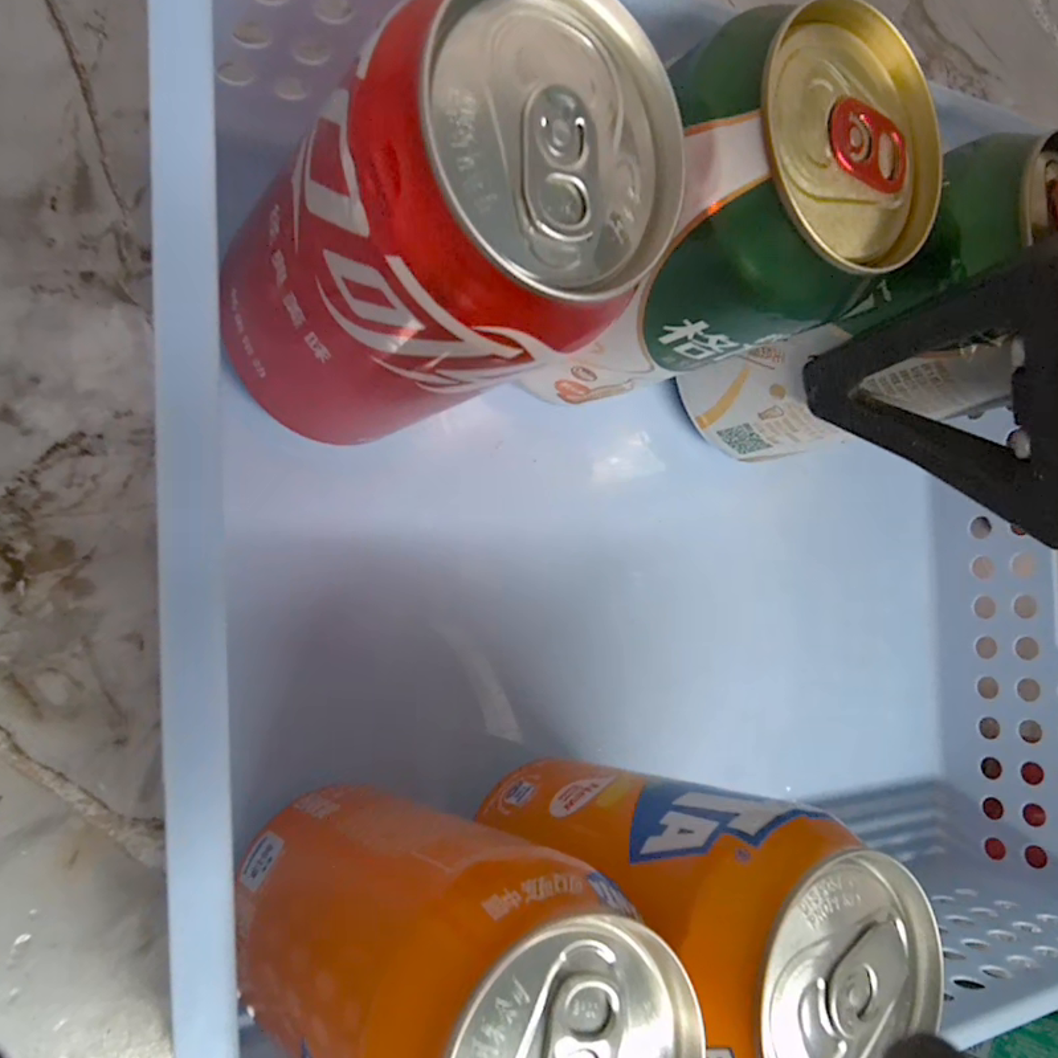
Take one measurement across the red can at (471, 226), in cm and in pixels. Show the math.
True size ≈ 6.1 cm
Edges: (320, 112), (604, 327)
Apparent size = sqrt((604 - 320)^2 + (327 - 112)^2) = 356 px
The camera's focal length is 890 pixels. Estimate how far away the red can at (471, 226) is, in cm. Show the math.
Distance from the camera = focal length * true size / apparent size = 890 * 6.1 / 356 = 15.2 cm
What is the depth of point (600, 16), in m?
0.16
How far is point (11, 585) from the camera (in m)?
0.21
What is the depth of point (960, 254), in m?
0.21
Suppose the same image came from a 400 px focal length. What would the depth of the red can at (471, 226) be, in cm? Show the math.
Distance from the camera = focal length * true size / apparent size = 400 * 6.1 / 356 = 6.9 cm
